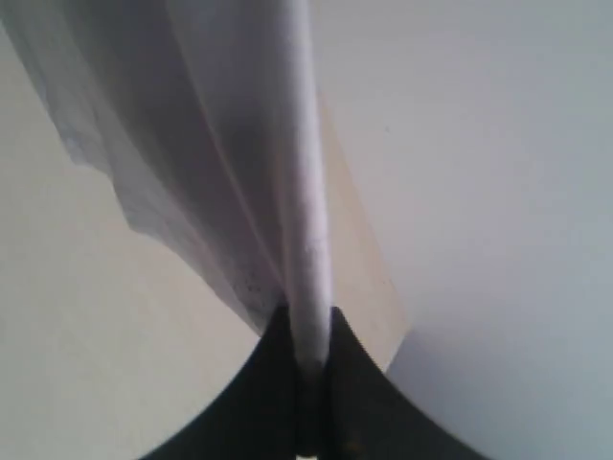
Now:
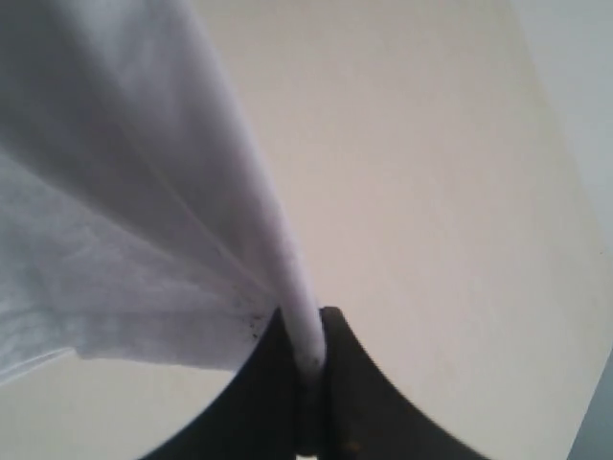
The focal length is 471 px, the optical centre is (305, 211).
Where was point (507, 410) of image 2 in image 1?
hidden
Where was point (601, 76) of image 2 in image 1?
[368, 141]
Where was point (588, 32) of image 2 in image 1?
[358, 105]
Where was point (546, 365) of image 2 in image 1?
hidden
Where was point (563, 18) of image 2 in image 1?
[340, 91]
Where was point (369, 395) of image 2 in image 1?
on the gripper
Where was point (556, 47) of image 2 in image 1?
[337, 113]
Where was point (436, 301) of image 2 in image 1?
[198, 333]
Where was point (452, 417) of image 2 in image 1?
hidden
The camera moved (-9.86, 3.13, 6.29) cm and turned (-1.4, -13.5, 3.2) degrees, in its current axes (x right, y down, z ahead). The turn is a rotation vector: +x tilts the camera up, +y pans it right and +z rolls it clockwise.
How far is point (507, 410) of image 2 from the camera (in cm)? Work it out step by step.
Match in image 1: hidden, so can't triangulate
Estimated depth ≈ 44.9 cm
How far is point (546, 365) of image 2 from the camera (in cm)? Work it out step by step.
Match in image 1: hidden, so can't triangulate
Estimated depth ≈ 49.9 cm
